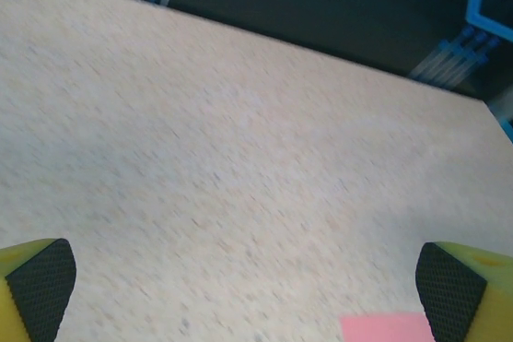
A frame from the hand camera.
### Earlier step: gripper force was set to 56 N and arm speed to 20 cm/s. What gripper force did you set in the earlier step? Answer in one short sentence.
The gripper force was set to 56 N.

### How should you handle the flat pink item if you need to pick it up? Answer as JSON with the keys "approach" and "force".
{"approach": "come down slowly from above and pinch it at an edge, as it lies close to the surface", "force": "gentle"}

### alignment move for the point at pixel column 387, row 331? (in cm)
right 14.1, down 26.5

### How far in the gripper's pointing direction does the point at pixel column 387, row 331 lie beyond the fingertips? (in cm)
15.5

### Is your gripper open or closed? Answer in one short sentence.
The gripper is open.

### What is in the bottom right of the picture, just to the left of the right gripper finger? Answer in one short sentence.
It is a flat pink item, only partly in view.

